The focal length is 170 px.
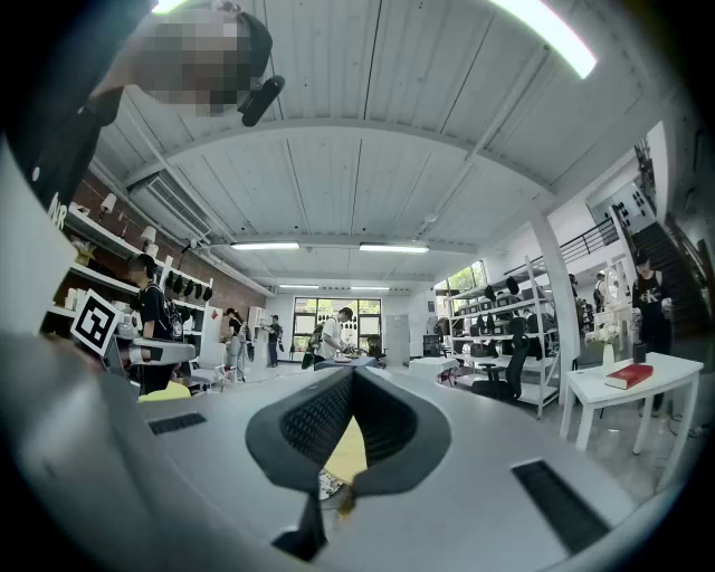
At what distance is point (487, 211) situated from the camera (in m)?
2.166

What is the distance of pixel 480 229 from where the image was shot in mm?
2637

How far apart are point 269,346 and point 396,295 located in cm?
480.1

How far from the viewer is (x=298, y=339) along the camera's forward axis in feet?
17.435

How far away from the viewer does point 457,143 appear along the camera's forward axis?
117.0 cm

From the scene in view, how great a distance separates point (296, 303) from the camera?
217.61 inches

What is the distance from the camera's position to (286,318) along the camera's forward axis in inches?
215.23

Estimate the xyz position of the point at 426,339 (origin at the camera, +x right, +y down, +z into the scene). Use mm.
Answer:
(2611, 2105, 5973)

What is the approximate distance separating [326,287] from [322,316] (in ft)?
3.308

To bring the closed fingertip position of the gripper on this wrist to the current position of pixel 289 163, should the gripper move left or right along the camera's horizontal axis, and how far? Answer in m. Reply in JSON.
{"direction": "left", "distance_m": 0.743}

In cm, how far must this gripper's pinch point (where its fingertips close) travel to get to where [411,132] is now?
176.4

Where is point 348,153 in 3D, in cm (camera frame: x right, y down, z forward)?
(-9.7, -135.5, 150.0)

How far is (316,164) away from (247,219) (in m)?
1.677

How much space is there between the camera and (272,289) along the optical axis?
18.247 feet

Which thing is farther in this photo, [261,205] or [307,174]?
[261,205]

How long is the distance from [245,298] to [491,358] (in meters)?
6.309

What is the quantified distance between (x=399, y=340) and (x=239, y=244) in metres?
5.582

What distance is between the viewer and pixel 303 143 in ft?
4.441

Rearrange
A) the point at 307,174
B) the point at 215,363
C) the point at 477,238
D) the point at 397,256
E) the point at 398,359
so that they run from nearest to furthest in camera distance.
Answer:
1. the point at 307,174
2. the point at 215,363
3. the point at 477,238
4. the point at 397,256
5. the point at 398,359

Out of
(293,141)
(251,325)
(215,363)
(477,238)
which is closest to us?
(293,141)

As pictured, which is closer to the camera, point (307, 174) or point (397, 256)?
point (307, 174)

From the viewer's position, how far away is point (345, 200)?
2.199 m

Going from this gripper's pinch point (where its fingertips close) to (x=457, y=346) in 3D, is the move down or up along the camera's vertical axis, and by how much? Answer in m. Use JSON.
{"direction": "down", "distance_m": 1.409}

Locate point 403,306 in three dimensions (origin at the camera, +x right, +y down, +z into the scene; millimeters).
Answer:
(1761, 873, 6230)

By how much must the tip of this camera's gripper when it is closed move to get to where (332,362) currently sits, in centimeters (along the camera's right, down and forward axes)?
(-34.1, 104.6, 210.3)

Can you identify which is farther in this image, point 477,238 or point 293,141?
point 477,238

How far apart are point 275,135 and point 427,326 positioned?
22.096ft
